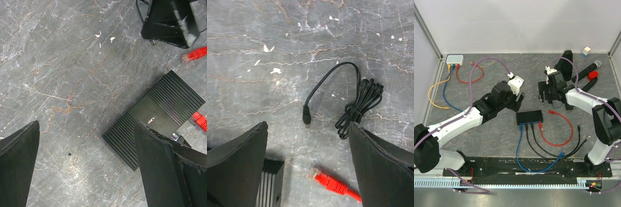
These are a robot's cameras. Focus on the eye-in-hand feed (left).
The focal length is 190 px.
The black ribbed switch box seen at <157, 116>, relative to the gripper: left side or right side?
Looks like right.

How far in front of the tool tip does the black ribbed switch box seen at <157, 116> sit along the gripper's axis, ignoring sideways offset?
7.2 cm along the approach axis.

